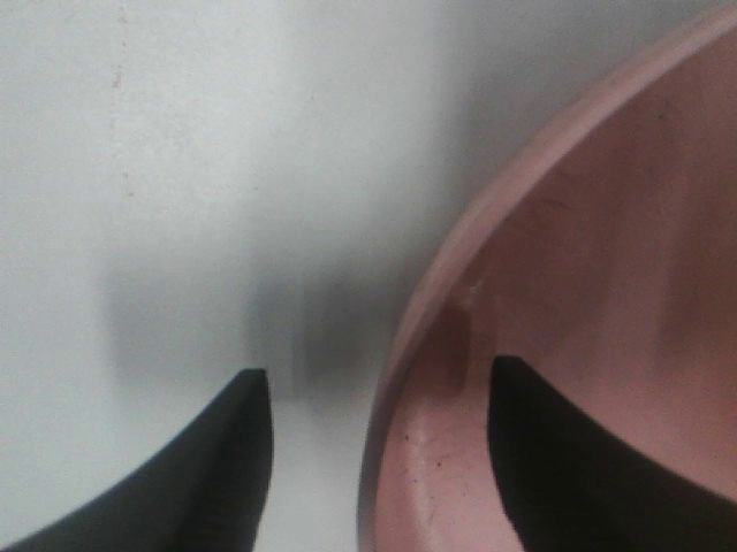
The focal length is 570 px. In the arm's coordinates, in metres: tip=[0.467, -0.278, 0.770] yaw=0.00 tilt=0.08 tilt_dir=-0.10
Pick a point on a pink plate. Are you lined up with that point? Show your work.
Pink plate: at (622, 230)
Where the gripper would land: (364, 376)
Offset right in the picture ~ 0.052 m
Offset up in the picture ~ 0.035 m
Picture right, in the arm's axes = (cos(yaw), sin(yaw)) = (cos(0.00), sin(0.00)) = (1.000, 0.000)
Picture up, in the arm's axes = (-sin(yaw), cos(yaw)) = (0.000, 1.000)
Move = offset right * picture right + offset up * picture up = 0.052 * (1.000, 0.000) + 0.035 * (0.000, 1.000) = (0.052, 0.035) m
Goal = tip + move = (0.467, -0.278) + (0.052, 0.035) = (0.519, -0.243) m
Length of the move = sqrt(0.052**2 + 0.035**2) = 0.063 m
Lined up (within 0.02 m)? 0.063 >= 0.02, so no
